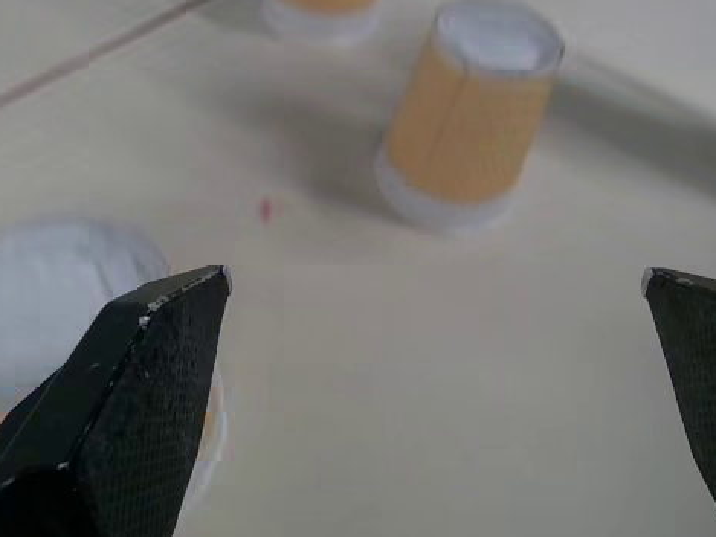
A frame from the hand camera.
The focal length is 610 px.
How far away from the viewer does the cup seen at (451, 157) sit?
A. 0.069 metres
B. 0.133 metres
C. 0.256 metres
D. 0.492 metres
C.
Can I get the width of the cup seen at (451, 157)?
A. 0.038 metres
B. 0.057 metres
C. 0.026 metres
B.
Give the true size of the cup seen at (451, 157) along its longest axis.
A. 0.106 metres
B. 0.155 metres
C. 0.228 metres
D. 0.072 metres
A.
